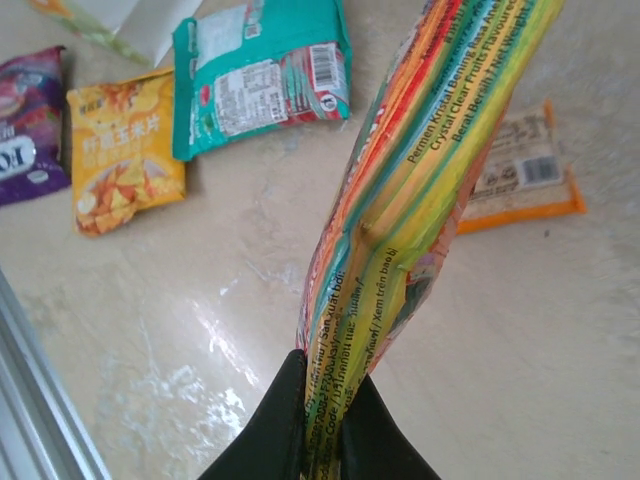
Q1. Any idea how far the spot at pixel [421, 397] is from the spot at pixel [576, 307]? In millimeters, please. Digits only.
A1. 109

Q2. What is the depth value of the spot at pixel [479, 200]? In millimeters, please. Digits only.
A2. 249

Q3. Roughly how far is the spot at pixel [507, 348] from the spot at pixel [221, 31] in the actual scene? In millimeters, please. Digits only.
A3. 320

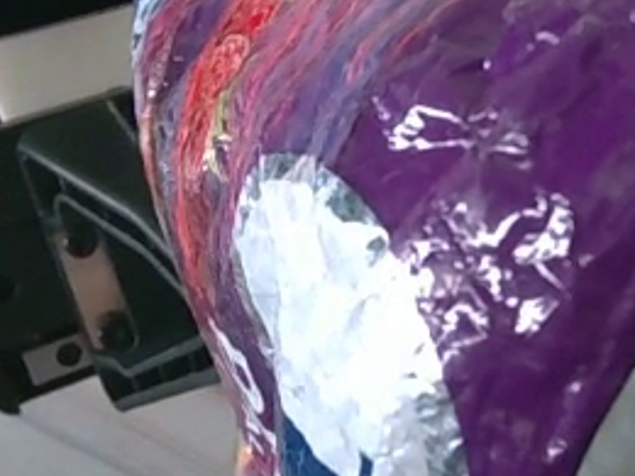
Q4. Any idea how far the spot at pixel [35, 342] is from the spot at pixel [294, 159]? In millimeters, please. Digits only.
A4. 171

Q5. What is the depth value of the spot at pixel [186, 194]? In millimeters, please. Digits only.
A5. 97

Q6. Roughly how far is the spot at pixel [213, 465] from the spot at pixel [186, 194] in the actual scene? In millimeters, please. Digits only.
A6. 808

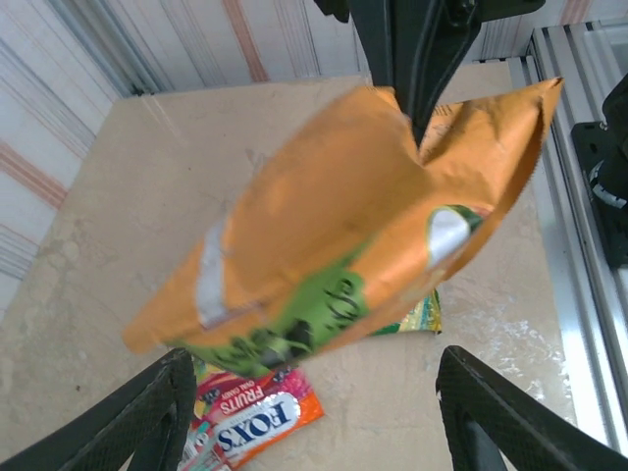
Q7. Any idea how far the spot at pixel [421, 387] is from the spot at pixel [210, 23]? In millimeters, please. Digits only.
A7. 651

Q8. What is the depth value of the spot at pixel [459, 146]? In millimeters, please. Digits only.
A8. 145

Q9. Roughly how far is the spot at pixel [459, 146] from the spot at pixel [514, 29] in the actual scene? In millimeters, please. Digits only.
A9. 607

